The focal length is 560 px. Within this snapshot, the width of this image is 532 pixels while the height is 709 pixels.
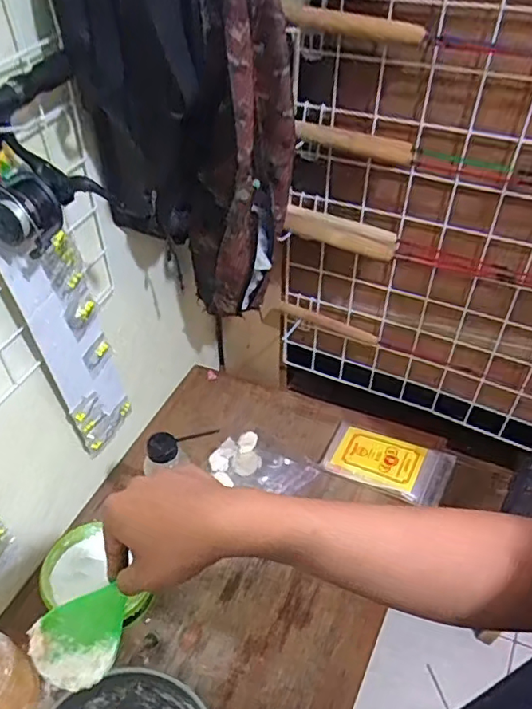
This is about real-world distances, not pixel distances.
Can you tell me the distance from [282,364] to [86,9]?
25.57 inches

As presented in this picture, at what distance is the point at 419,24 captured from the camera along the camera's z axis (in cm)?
70.3

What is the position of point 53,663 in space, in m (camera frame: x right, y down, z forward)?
(-0.176, 0.256, 0.410)

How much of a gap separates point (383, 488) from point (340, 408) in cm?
19.3

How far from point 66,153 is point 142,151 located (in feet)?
0.309

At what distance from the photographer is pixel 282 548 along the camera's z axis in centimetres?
35.5

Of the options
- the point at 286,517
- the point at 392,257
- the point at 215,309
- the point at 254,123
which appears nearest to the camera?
the point at 286,517

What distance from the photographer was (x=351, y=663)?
0.681m

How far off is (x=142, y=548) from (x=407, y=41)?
2.051ft

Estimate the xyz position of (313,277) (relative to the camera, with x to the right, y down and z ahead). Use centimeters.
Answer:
(7.4, -11.2, 97.5)

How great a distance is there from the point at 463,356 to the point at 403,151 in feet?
1.054

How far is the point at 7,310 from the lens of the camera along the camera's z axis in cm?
63.9

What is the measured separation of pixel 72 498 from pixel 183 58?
23.73 inches

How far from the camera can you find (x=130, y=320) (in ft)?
2.868

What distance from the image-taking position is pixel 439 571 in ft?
1.234

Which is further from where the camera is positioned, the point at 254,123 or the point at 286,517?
the point at 254,123

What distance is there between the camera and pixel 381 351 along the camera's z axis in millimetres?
989

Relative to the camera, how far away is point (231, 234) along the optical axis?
0.787 meters

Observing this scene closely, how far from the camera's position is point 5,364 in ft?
2.136

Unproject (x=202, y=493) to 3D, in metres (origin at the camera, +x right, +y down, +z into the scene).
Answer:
(-0.044, 0.098, 0.372)

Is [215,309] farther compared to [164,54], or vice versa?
[215,309]

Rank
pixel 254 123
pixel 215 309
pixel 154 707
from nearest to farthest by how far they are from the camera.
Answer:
1. pixel 154 707
2. pixel 254 123
3. pixel 215 309

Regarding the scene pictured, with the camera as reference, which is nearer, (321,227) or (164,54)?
(164,54)
